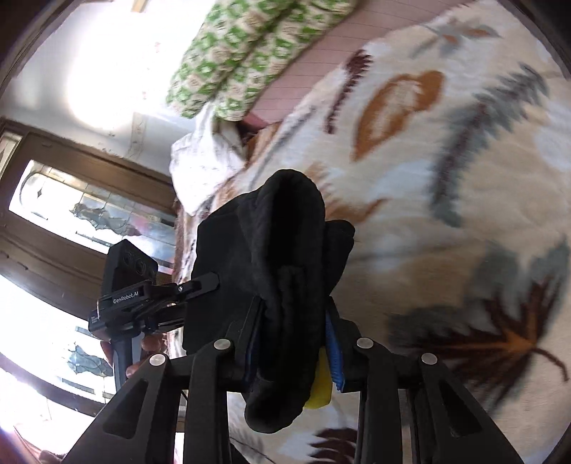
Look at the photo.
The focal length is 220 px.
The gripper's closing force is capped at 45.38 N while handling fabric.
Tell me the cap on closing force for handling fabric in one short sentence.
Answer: The closing force is capped at 45.38 N.
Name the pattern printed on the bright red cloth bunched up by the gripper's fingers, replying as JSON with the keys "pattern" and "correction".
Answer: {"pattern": null, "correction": "The cloth by the gripper's fingers is black, not bright red, and shows no clear printed pattern."}
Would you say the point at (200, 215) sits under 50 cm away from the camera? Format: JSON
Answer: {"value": false}
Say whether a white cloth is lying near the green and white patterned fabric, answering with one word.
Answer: Yes
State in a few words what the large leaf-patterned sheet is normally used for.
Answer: Covering a bed
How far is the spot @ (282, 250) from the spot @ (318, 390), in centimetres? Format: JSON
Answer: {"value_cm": 8.6}
